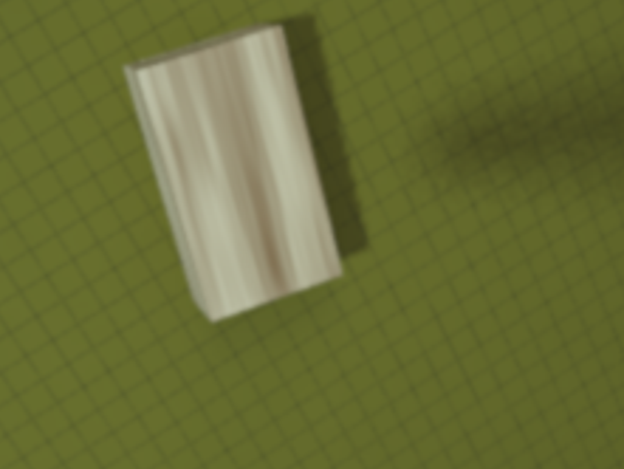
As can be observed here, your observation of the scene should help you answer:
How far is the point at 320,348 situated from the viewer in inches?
13.62

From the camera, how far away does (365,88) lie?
330mm

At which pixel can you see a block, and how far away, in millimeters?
(235,168), 295 millimeters

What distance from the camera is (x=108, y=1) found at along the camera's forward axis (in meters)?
0.295

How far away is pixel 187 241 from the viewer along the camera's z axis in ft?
0.968

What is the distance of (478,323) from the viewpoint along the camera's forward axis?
0.366 meters
